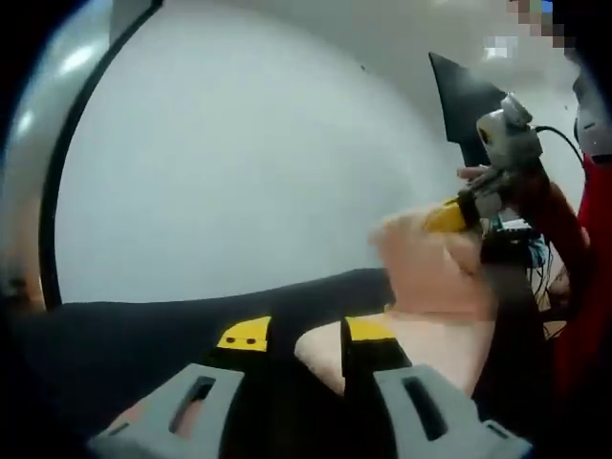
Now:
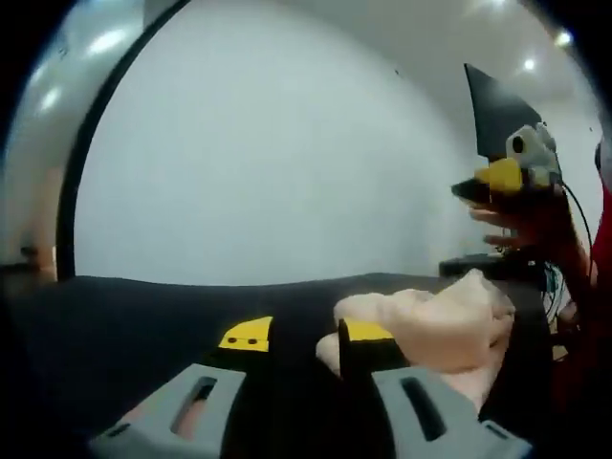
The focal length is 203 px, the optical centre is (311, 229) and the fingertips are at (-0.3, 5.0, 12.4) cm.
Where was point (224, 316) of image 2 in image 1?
[216, 325]
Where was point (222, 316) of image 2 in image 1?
[214, 325]
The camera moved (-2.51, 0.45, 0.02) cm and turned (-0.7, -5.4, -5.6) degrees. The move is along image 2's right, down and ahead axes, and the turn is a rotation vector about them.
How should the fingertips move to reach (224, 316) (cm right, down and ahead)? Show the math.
In image 1: (216, 325)
Lens distortion: too large to triangulate
Depth ≈ 28.4 cm
Right of the camera ≈ -14.1 cm
Down from the camera ≈ 14.1 cm
Offset = (right, down, depth) - fingertips = (-14.1, 14.1, 28.4) - (-0.3, 5.0, 12.4) = (-13.8, 9.1, 16.0) cm
Between the fingers? no
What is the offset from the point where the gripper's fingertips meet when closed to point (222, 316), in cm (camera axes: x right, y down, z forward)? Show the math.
In image 1: (214, 325)
Lens distortion: too large to triangulate
Depth ≈ 28.4 cm
Right of the camera ≈ -14.4 cm
Down from the camera ≈ 14.1 cm
Offset = (right, down, depth) - fingertips = (-14.4, 14.1, 28.4) - (-0.3, 5.0, 12.4) = (-14.1, 9.1, 16.0) cm
Between the fingers? no
